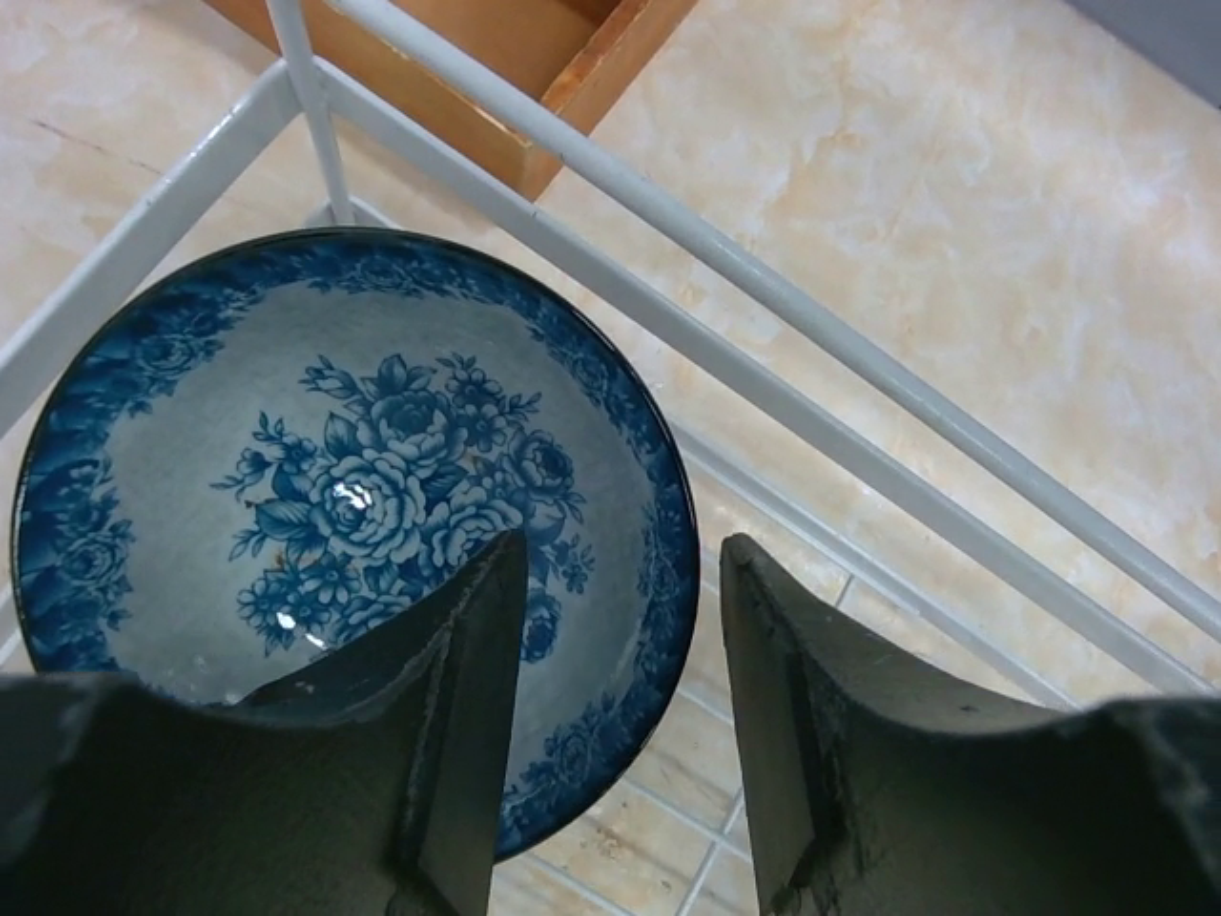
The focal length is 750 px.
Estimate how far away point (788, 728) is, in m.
0.086
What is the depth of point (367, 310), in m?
0.138
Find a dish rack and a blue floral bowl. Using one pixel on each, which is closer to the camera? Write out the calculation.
Dish rack: pixel (298, 84), depth: about 13.2 cm
Blue floral bowl: pixel (308, 420), depth: about 15.9 cm
Compare the depths: 13.2 < 15.9
Closer: dish rack
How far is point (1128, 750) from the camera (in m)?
0.033
